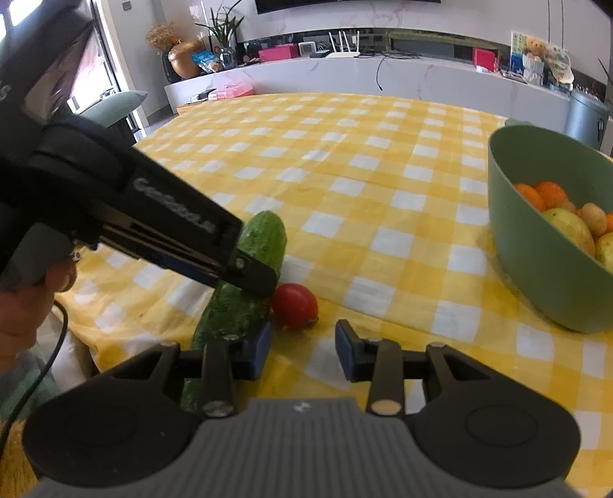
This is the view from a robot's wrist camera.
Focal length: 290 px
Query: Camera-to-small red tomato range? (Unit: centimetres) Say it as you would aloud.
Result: Seventeen centimetres
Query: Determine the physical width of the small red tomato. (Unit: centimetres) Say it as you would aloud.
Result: Three centimetres
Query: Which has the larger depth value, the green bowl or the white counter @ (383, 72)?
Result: The white counter
